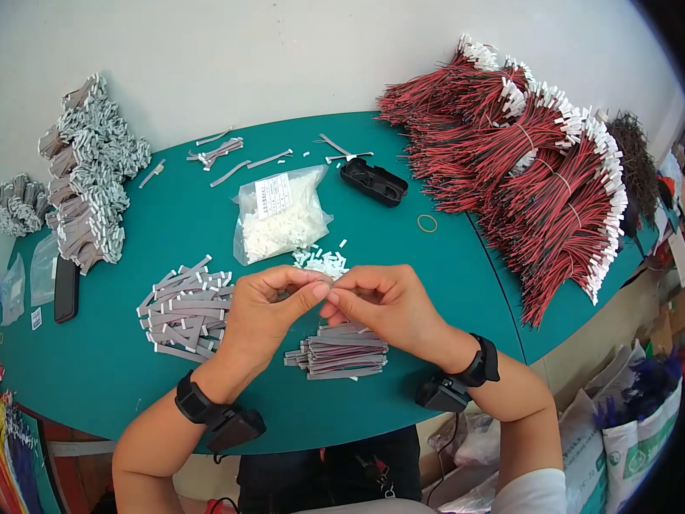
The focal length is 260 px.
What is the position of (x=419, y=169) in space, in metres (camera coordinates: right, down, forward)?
(0.140, -0.153, 0.435)

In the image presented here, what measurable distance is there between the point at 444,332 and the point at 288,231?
8.72 inches

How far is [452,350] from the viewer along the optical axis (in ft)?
0.732

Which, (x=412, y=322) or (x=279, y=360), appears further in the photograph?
(x=279, y=360)

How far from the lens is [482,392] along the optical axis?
0.240 m

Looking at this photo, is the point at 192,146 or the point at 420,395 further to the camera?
the point at 192,146

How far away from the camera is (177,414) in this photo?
0.591 feet

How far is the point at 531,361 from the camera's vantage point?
304 millimetres

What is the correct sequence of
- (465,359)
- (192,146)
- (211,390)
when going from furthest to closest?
(192,146) > (465,359) > (211,390)

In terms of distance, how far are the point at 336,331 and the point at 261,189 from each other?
0.709 feet

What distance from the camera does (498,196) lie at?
36.6 cm

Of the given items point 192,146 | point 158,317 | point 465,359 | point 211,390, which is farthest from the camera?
point 192,146

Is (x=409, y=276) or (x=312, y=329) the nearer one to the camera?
(x=409, y=276)

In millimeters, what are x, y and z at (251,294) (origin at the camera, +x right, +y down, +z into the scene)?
(-80, 34, 222)

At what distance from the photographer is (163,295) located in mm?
294

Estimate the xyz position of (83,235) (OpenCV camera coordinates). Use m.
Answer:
(-0.406, -0.031, 0.262)

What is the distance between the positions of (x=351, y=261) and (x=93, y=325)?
417 mm

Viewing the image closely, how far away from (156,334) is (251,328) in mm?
180

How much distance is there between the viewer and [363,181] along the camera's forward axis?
41.0 centimetres

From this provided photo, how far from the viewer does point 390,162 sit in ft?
1.480

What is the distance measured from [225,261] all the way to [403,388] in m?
0.289

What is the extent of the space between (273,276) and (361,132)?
39.1 centimetres

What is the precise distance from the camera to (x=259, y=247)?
335 millimetres
